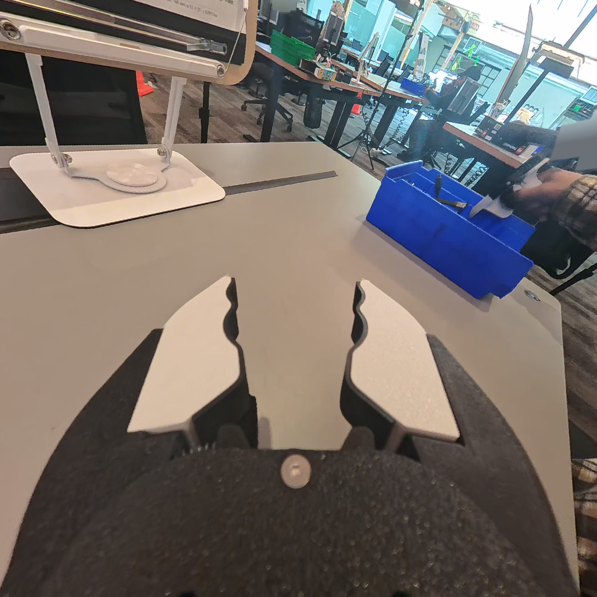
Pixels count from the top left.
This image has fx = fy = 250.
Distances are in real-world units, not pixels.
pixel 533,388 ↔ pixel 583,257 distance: 1.932 meters.
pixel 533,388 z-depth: 0.349 meters.
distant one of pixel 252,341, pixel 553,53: Pixel 553,53.
